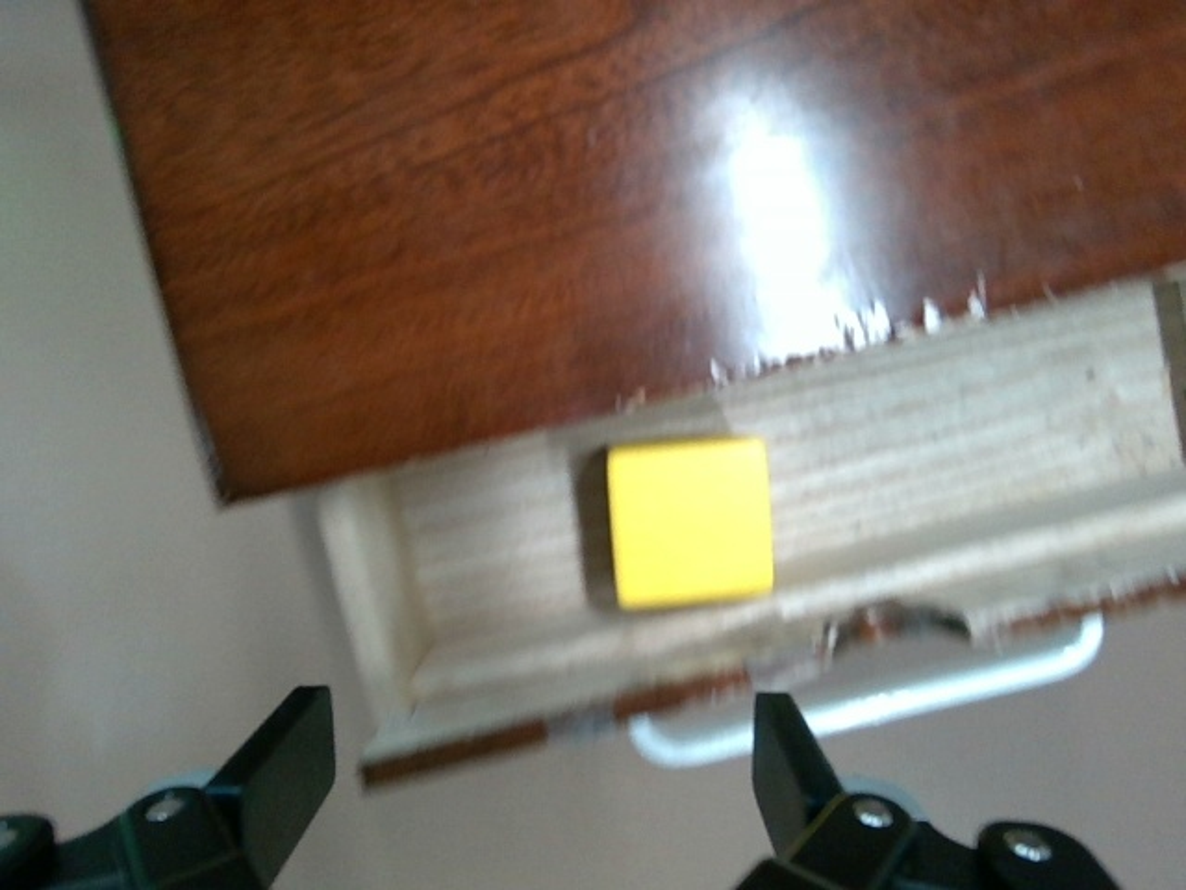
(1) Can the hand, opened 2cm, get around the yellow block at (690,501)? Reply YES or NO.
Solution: NO
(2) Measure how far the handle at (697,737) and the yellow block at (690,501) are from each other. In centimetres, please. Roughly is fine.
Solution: I get 9cm.
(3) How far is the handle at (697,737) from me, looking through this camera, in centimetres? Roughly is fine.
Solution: It's 24cm away.
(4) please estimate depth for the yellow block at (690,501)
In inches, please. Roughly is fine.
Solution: The camera is 9in from the yellow block at (690,501).
